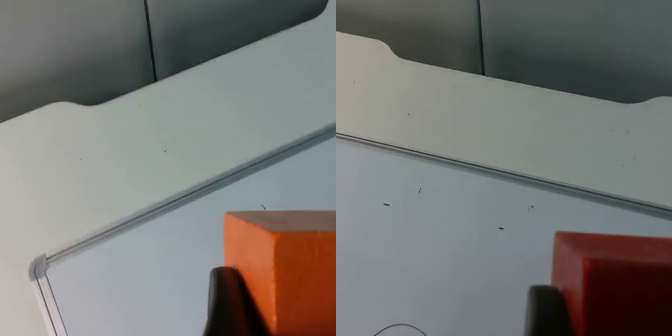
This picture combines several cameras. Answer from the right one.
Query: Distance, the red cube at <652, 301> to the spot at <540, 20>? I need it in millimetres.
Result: 640 millimetres
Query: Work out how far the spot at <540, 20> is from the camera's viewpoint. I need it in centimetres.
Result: 68.8 centimetres
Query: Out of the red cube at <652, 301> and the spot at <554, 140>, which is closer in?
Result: the red cube at <652, 301>
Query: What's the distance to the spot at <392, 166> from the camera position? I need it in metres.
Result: 0.613 metres
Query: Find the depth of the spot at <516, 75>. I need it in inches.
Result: 30.8 inches
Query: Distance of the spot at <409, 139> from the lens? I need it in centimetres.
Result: 64.7 centimetres
